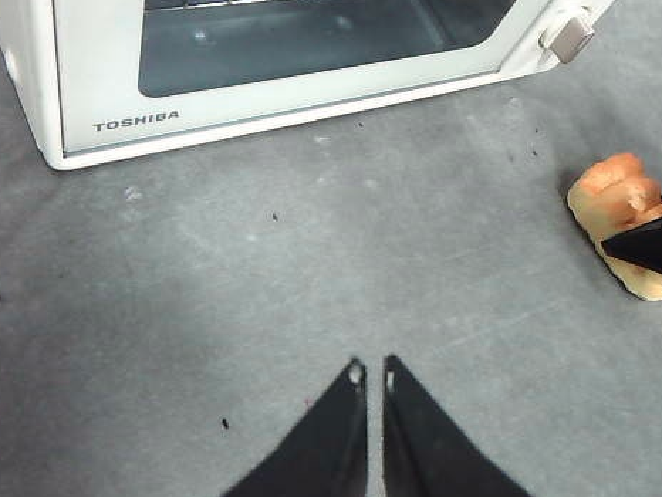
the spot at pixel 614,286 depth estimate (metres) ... 0.446
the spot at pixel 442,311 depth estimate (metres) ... 0.394
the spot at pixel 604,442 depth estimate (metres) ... 0.387
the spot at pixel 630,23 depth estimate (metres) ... 0.601
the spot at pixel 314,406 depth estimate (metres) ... 0.099
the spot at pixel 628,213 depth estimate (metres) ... 0.424
